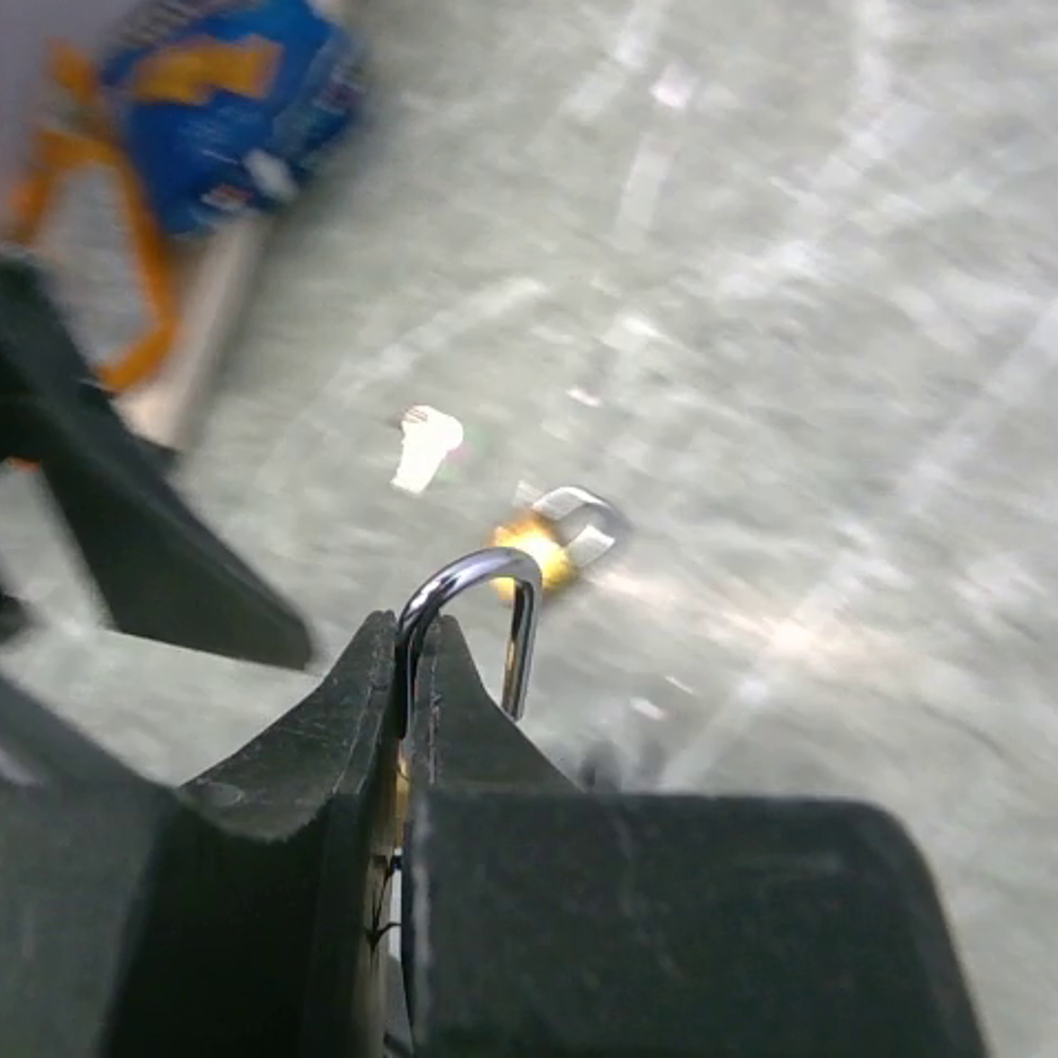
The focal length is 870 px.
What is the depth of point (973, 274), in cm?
31.1
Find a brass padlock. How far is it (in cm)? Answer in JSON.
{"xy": [567, 530], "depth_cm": 37.4}
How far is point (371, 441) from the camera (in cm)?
46.1
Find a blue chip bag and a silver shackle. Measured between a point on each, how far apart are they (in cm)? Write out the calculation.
Blue chip bag: at (230, 100), depth ≈ 51.4 cm
Silver shackle: at (415, 622), depth ≈ 13.4 cm
Gap in the image plane ≈ 29.5 cm
Depth gap = 51.4 - 13.4 = 38.0 cm
Straight-line distance = √(gap in the image plane² + depth gap²) = √(29.5² + 38.0²) = 48.1 cm
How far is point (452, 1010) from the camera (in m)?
0.03
